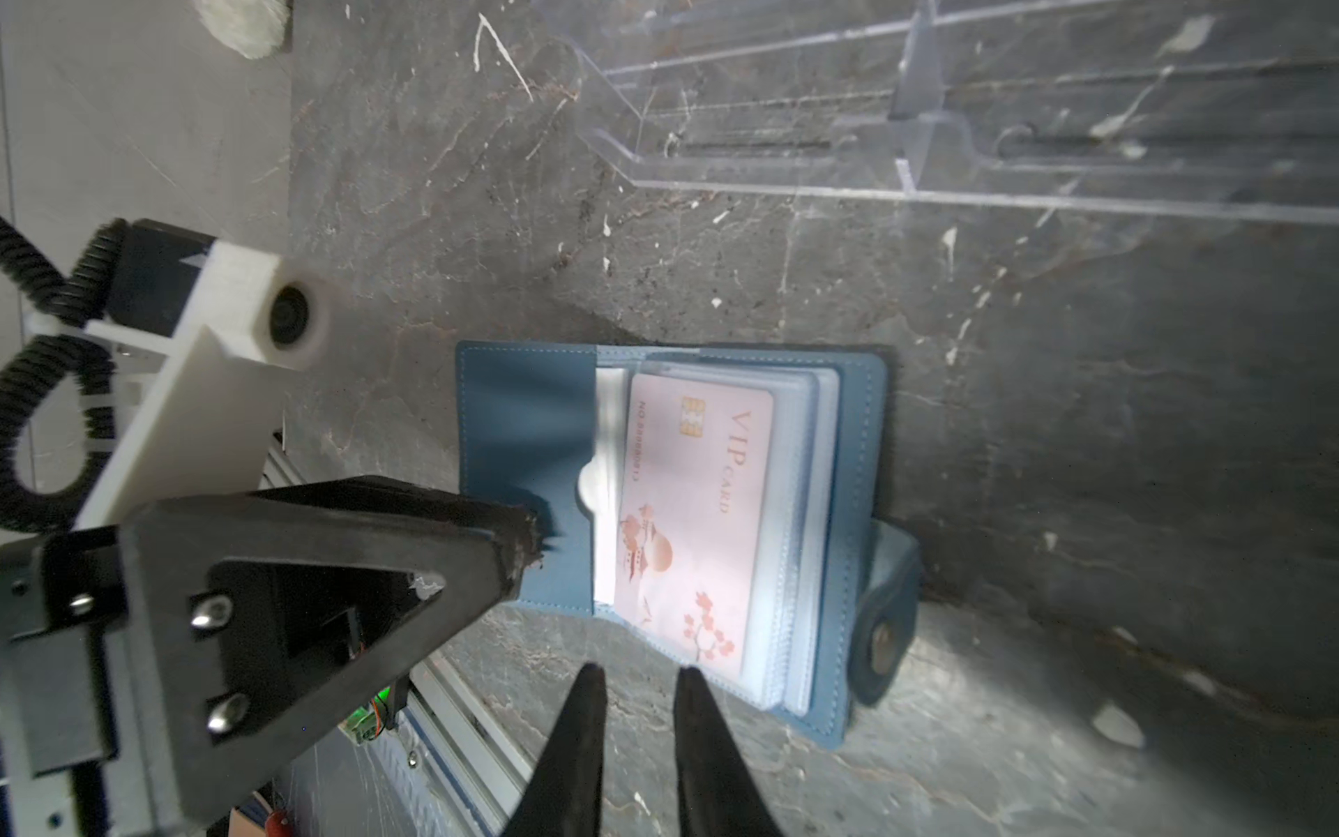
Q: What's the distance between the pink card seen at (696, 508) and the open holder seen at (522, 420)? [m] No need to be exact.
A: The open holder seen at (522, 420) lies at a distance from the pink card seen at (696, 508) of about 0.08 m.
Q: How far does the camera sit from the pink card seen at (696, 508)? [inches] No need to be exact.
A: The camera sees the pink card seen at (696, 508) at a depth of 6 in.
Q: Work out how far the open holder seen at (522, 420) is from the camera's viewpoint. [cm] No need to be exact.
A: The open holder seen at (522, 420) lies at roughly 19 cm from the camera.
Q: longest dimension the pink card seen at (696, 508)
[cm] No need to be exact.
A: In the real world, the longest dimension of the pink card seen at (696, 508) is about 9 cm.
